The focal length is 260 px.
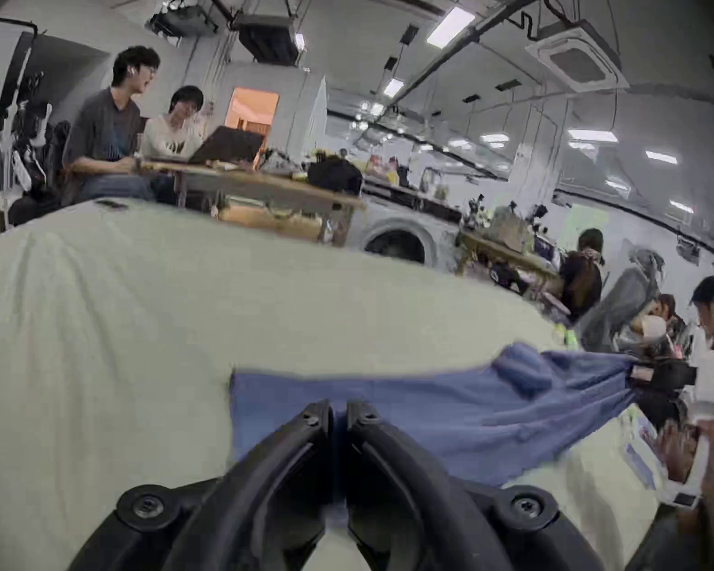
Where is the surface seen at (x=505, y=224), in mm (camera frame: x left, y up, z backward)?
(-924, 373, -1430)

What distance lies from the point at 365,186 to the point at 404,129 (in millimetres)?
7629

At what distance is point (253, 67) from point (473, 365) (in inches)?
267.66

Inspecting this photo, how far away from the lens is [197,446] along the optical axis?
173 millimetres

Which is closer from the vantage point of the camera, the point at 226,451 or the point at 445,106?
the point at 226,451

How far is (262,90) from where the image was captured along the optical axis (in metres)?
4.518

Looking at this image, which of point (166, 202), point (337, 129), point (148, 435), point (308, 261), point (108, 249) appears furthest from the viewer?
point (337, 129)

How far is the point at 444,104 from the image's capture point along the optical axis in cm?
691.6

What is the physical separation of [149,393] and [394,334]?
40.3 centimetres

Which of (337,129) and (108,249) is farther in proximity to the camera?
(337,129)

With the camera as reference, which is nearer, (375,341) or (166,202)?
(375,341)

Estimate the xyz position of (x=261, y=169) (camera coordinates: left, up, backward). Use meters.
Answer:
(0.459, 0.570, -1.134)

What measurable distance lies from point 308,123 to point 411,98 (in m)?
3.907

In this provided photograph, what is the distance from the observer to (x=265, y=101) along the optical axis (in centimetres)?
466.9

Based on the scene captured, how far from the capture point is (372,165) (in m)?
1.379

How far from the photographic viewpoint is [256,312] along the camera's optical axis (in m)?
0.400

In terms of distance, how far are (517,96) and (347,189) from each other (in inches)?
317.87

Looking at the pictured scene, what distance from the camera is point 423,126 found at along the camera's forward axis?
7241mm

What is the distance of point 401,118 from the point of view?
705.8cm

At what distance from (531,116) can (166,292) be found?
7.993 metres

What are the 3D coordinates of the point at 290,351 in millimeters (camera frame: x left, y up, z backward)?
(91, -91, -343)

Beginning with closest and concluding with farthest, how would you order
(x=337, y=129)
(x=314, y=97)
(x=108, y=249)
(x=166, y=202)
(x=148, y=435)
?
(x=148, y=435)
(x=108, y=249)
(x=166, y=202)
(x=314, y=97)
(x=337, y=129)

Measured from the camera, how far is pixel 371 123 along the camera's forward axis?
7003 millimetres
